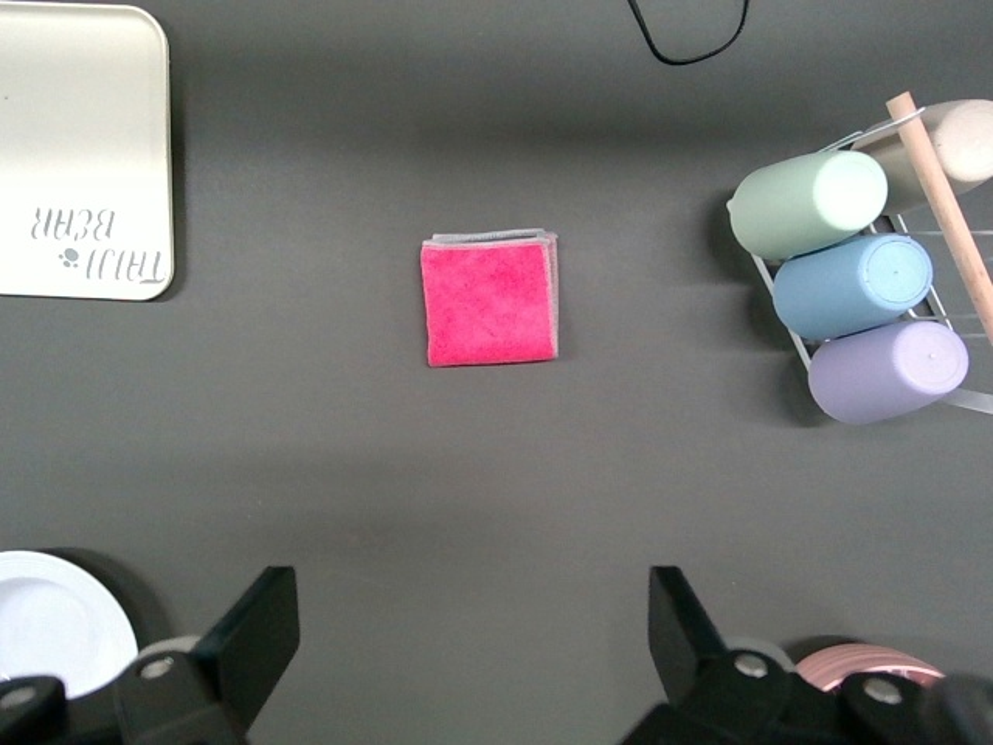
- How broad is the folded pink cloth at 491,301? Report lengths in cm.
- The folded pink cloth at 491,301: about 12.4cm.
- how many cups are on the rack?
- Four cups
- Find the depth of the folded pink cloth at 491,301. Report lengths in cm.
- About 55.5cm.
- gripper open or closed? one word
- Open
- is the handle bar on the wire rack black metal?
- No, the rack's bar is light wood-coloured.
